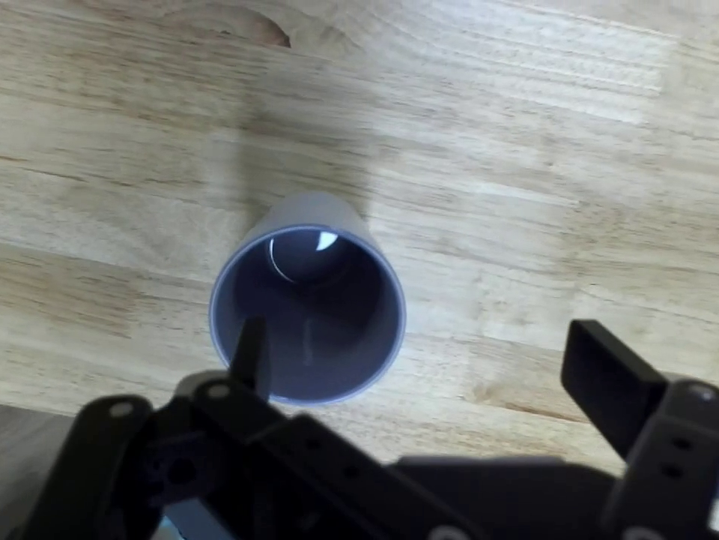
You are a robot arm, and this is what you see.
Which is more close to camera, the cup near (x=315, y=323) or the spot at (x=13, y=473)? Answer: cup near (x=315, y=323)
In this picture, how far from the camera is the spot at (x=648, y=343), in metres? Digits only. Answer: 0.392
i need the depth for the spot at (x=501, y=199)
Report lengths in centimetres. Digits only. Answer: 35.3
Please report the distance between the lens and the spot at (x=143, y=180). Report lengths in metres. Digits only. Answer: 0.333
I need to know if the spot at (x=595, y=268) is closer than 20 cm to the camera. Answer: no
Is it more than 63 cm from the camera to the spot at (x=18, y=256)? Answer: no
